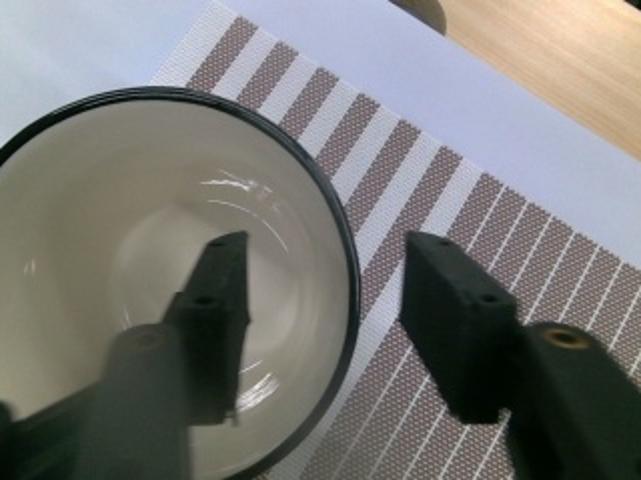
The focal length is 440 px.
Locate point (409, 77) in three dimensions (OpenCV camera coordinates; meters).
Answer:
(0.042, -0.078, 0.211)

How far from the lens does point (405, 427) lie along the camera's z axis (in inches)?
7.41

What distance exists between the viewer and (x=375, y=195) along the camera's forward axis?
0.658 ft

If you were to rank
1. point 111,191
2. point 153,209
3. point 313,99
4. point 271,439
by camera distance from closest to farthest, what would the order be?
1. point 271,439
2. point 111,191
3. point 153,209
4. point 313,99

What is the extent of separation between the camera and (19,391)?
80mm

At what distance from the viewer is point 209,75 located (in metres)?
0.198

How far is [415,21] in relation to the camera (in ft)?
0.708

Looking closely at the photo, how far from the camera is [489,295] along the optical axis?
3.02 inches

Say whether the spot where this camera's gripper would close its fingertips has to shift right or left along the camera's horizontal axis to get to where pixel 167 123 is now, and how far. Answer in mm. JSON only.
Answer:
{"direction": "left", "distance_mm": 39}

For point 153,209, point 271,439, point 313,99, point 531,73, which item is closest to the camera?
point 271,439

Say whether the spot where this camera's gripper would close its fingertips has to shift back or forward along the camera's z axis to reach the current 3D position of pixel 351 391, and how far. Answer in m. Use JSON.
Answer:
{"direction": "forward", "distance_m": 0.075}

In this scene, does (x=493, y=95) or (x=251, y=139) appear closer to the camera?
(x=251, y=139)

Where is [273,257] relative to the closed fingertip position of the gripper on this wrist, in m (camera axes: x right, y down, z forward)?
(-0.021, 0.001, 0.077)

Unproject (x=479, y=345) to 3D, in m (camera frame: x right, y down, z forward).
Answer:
(0.027, 0.018, 0.075)

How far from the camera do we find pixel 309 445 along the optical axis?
7.20 inches

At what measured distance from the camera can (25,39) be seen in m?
0.190

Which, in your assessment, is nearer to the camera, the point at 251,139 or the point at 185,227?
the point at 251,139

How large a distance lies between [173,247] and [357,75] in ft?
0.385

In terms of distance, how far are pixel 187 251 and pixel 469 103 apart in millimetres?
149

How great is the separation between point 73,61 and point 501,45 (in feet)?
0.719

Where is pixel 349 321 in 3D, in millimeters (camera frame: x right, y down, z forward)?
(6, 17, 94)

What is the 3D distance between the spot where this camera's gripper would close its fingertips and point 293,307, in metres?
0.080

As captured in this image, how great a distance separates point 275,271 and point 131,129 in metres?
0.097

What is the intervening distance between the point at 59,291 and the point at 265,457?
0.279 feet

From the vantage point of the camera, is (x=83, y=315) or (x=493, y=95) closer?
(x=83, y=315)

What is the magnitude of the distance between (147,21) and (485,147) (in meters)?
0.170

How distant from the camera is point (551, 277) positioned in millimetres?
206
